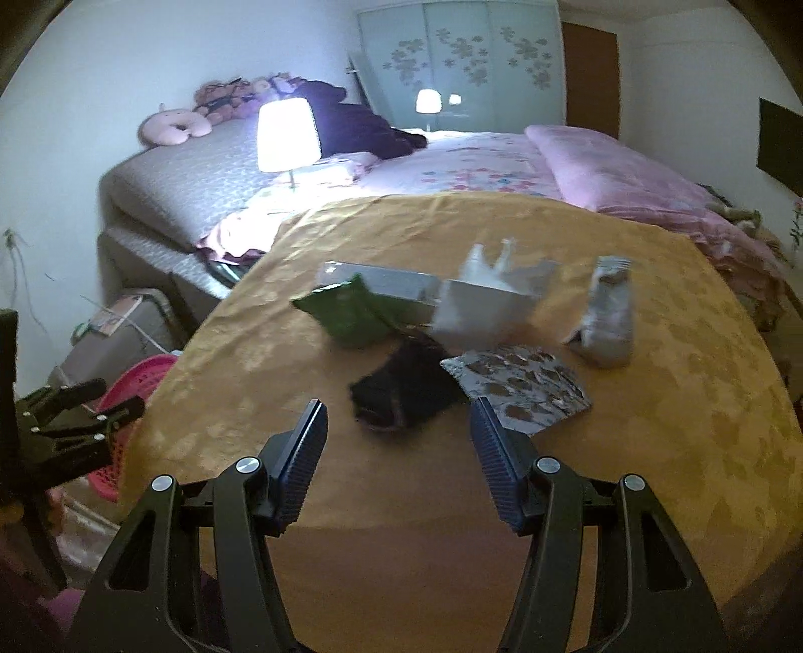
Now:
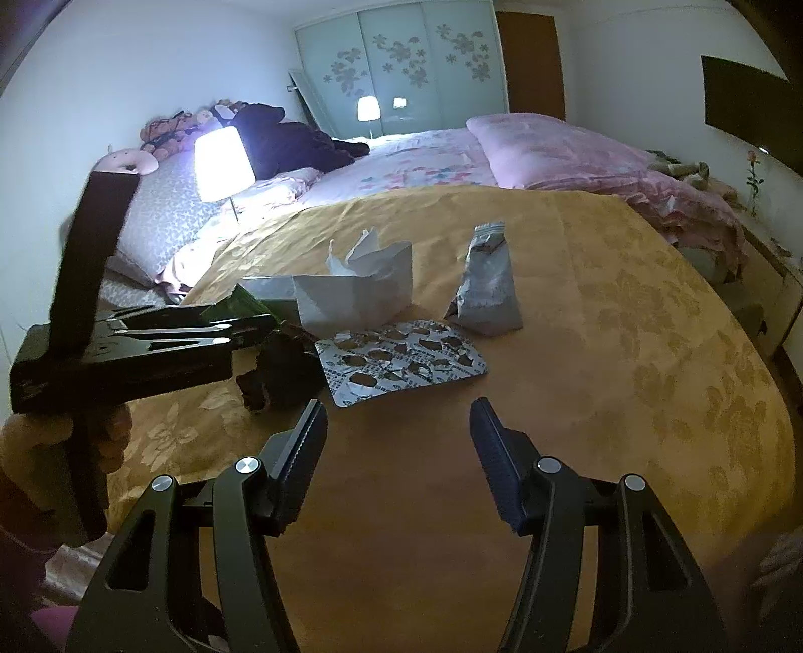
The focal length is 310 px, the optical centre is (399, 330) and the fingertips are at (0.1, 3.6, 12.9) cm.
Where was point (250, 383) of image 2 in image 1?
[373, 394]
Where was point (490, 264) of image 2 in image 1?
[612, 297]
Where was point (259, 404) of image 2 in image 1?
[386, 421]
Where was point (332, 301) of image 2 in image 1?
[477, 314]
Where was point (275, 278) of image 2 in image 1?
[385, 270]
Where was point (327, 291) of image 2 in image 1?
[476, 303]
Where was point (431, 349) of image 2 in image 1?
[553, 379]
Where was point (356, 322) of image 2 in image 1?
[485, 340]
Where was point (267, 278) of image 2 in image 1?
[373, 269]
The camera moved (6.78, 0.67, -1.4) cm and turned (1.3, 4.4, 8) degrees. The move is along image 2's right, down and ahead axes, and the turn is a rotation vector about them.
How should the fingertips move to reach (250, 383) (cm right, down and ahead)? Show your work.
Same point in image 1: (373, 394)
Lens distortion: too large to triangulate
Depth by eye ≈ 16.6 cm
Right of the camera ≈ -8.8 cm
Down from the camera ≈ 3.1 cm
From the fingertips = (right, down, depth) - fingertips = (-8.8, 3.1, 16.6) - (0.1, 3.6, 12.9) = (-8.9, -0.5, 3.7) cm
Between the fingers? no
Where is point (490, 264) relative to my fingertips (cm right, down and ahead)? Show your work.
Same point in image 1: (612, 297)
Lens distortion: too large to triangulate
Depth by eye ≈ 20.1 cm
Right of the camera ≈ 6.1 cm
Down from the camera ≈ -4.5 cm
From the fingertips = (right, down, depth) - fingertips = (6.1, -4.5, 20.1) - (0.1, 3.6, 12.9) = (6.0, -8.1, 7.2) cm
Between the fingers? no
